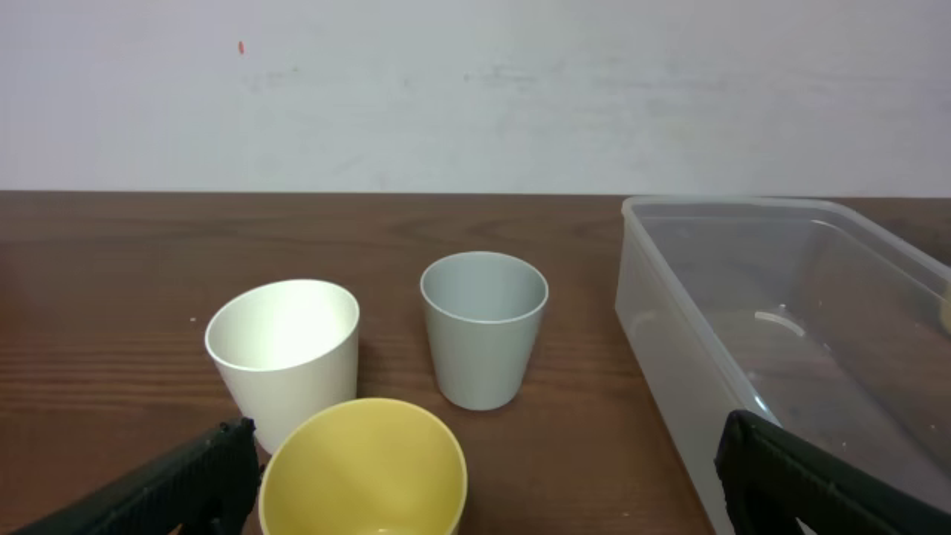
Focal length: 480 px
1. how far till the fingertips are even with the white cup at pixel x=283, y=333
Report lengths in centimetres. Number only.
17.4
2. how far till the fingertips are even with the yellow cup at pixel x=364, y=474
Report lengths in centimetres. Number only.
9.0
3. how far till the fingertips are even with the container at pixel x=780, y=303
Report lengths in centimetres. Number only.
29.3
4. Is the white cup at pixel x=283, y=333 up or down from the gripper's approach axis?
down
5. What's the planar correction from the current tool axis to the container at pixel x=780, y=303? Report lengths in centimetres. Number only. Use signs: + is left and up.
(-26.4, -14.0)
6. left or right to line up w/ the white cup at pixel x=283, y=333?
left
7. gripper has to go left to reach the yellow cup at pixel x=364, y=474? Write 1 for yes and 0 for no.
1
